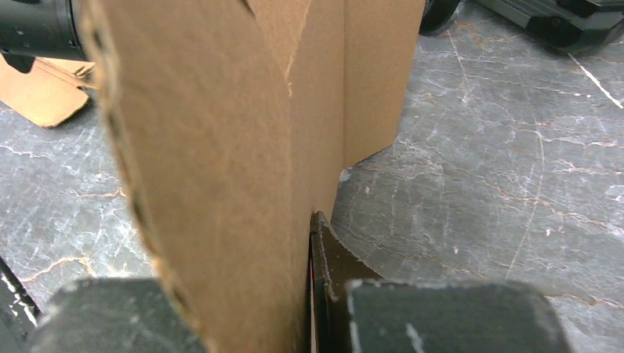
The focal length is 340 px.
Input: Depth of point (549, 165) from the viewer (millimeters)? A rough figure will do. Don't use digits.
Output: two hundred thirty-one millimetres
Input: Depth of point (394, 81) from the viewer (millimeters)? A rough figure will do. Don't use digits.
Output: two hundred fifteen millimetres
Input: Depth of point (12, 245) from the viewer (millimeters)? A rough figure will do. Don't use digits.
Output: three hundred thirteen millimetres
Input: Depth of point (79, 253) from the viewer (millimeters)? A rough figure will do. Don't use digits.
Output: two hundred ninety-one millimetres
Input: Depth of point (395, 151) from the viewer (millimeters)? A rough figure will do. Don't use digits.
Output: two hundred sixty-three millimetres
